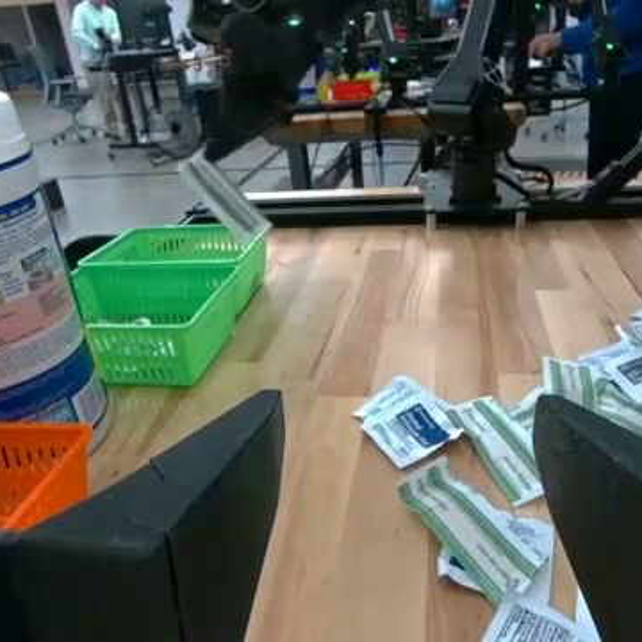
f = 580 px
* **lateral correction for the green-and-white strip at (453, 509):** right
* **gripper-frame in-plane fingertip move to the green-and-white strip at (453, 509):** 0.035 metres right / 0.139 metres down
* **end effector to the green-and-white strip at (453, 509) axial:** 0.157 metres
